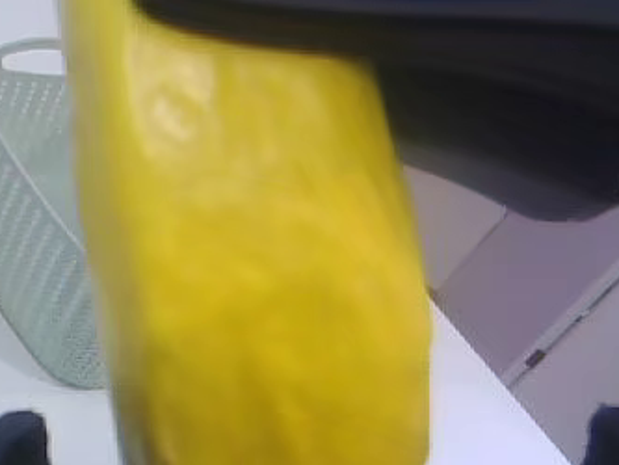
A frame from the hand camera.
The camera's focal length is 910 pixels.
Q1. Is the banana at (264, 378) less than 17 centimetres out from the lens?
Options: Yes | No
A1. Yes

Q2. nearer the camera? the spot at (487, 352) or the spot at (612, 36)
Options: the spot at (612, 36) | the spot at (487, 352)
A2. the spot at (612, 36)

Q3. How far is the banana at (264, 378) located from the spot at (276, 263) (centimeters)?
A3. 1 centimetre.

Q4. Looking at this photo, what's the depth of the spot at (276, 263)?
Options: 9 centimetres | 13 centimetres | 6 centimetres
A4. 9 centimetres

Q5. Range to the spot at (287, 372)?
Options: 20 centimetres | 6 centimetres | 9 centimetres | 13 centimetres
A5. 9 centimetres

